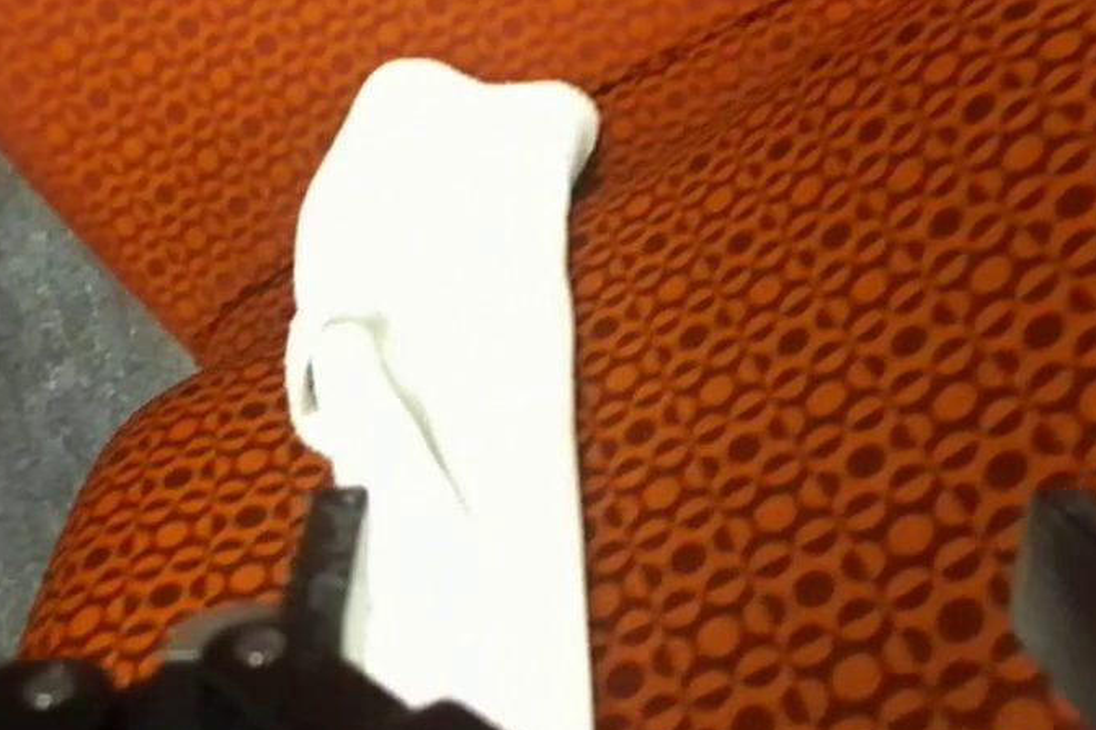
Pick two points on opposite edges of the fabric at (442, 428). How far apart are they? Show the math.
Real size ≈ 10.3 cm
Edges: (297, 431), (574, 427)
Size in pixels = √((574 − 297)² + (431 − 427)²) = 277 px
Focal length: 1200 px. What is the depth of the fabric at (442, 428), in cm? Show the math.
Distance from the camera = focal length × real size ÷ size in pixels = 1200 × 10.3 ÷ 277 = 44.6 cm
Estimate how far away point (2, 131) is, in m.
0.662
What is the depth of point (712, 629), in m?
0.337
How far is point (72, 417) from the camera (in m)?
1.368
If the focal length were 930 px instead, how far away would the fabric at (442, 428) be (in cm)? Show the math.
Distance from the camera = focal length × real size ÷ size in pixels = 930 × 10.3 ÷ 277 = 34.6 cm
